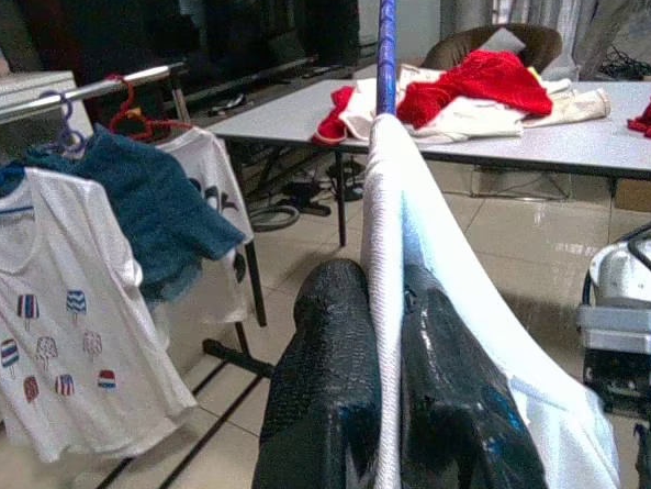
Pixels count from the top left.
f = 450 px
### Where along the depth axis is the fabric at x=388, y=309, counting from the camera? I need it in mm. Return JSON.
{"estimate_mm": 71}

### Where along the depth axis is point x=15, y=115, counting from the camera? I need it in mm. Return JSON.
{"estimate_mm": 756}

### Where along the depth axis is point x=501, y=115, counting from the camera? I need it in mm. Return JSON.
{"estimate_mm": 960}

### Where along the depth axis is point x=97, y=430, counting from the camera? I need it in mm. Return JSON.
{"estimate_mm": 957}

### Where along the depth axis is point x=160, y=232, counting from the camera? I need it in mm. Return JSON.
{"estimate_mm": 893}

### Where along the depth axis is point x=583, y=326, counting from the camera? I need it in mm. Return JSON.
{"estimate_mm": 344}

